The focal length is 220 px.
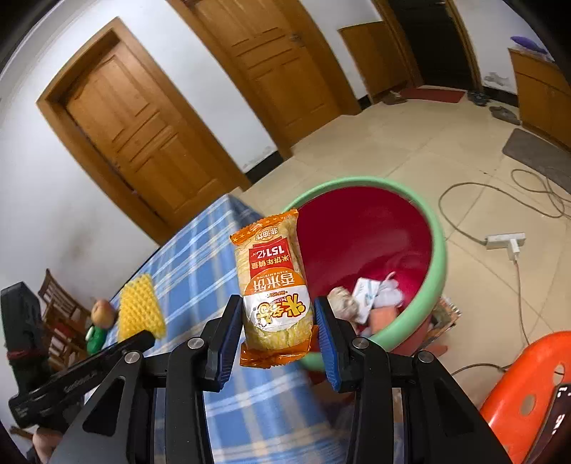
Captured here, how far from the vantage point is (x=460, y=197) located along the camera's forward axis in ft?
2.344

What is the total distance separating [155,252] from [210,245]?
1.748m

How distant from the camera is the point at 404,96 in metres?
1.613

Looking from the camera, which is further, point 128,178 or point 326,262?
point 128,178

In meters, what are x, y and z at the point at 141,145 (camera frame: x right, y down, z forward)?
(-1.197, -0.854, 1.486)

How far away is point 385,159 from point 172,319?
4.372 ft

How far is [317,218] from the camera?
0.330m

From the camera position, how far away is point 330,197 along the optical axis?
30.9 cm

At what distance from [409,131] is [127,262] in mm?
2575

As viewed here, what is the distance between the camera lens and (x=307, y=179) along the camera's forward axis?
144.5 cm

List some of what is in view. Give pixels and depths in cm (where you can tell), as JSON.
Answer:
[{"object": "white power strip", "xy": [504, 243]}, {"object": "bin", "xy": [437, 250], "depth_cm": 15.2}, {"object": "orange stool", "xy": [527, 396]}, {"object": "orange rice-cracker snack packet", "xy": [272, 285], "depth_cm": 11.5}, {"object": "net", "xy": [141, 310]}]

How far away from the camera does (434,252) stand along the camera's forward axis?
0.499ft

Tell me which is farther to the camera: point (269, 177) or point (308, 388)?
point (269, 177)

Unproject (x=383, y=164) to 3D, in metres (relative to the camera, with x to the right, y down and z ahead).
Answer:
(0.600, -0.463, 1.128)

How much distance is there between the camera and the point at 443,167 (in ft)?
2.835

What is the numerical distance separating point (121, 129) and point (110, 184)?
1.667 ft

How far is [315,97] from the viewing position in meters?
1.786

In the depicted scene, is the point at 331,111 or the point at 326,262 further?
the point at 331,111
